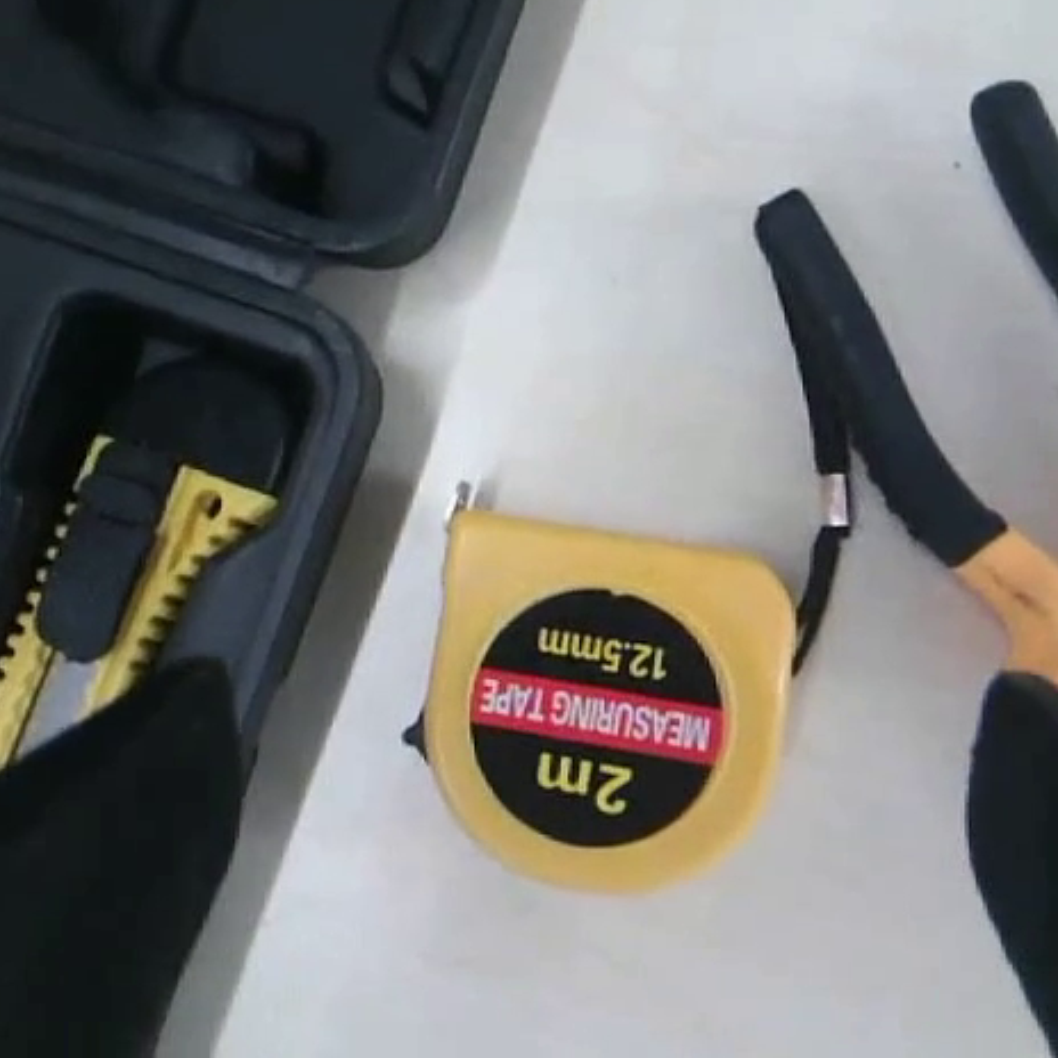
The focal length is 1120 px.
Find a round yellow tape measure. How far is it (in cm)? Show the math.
Pixel: (607, 710)
Opposite edges: (579, 888), (629, 536)
Size in the image = √((629 - 579)² + (888 - 536)²) = 356 px
Physical size ≈ 5.6 cm
Distance = focal length · physical size / size in the image = 1120 · 5.6 / 356 = 17.6 cm
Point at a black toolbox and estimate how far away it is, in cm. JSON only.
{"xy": [126, 151], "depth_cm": 17.9}
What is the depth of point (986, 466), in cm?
19.9
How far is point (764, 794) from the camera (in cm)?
17.9
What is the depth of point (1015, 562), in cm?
18.0
